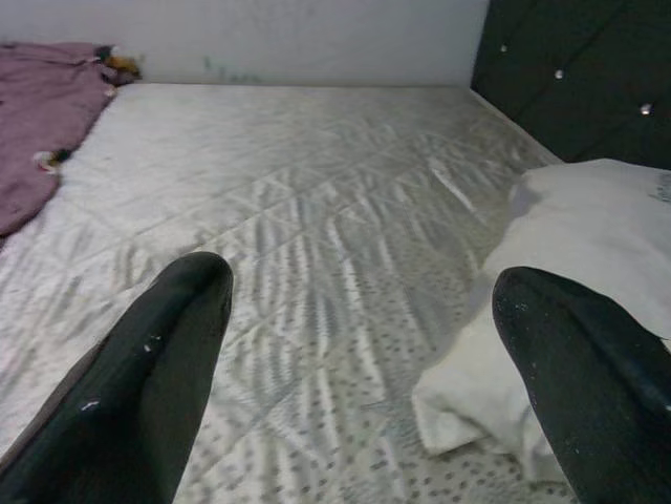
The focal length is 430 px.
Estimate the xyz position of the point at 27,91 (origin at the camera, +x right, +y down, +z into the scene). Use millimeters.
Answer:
(-756, -392, 1040)

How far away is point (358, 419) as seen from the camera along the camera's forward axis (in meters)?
0.46

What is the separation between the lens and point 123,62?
1.20 metres

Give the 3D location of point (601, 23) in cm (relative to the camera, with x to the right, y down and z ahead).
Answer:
(53.8, -46.7, 86.7)

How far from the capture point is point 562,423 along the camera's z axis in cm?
7.7

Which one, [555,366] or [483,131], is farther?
[483,131]

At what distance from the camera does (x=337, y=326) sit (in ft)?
1.85

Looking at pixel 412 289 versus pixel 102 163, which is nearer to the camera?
pixel 412 289

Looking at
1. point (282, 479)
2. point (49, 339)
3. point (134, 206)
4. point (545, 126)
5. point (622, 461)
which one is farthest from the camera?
point (545, 126)

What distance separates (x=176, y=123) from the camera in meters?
1.03

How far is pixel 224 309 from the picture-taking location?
0.10 m

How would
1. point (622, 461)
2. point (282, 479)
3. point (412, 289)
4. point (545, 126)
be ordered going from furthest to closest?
point (545, 126)
point (412, 289)
point (282, 479)
point (622, 461)

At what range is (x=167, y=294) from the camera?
0.08 meters

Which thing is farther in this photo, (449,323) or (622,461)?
(449,323)

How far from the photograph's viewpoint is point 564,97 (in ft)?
3.21

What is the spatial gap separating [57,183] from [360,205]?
56.2 cm

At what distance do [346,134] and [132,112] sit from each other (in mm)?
540

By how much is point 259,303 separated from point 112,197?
386 millimetres

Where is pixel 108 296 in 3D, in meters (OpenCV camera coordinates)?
(-0.311, 0.060, 0.579)

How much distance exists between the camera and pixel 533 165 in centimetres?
98.3

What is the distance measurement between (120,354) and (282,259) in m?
0.60

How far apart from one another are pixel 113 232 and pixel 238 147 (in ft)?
1.19

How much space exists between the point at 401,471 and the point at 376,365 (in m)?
0.13
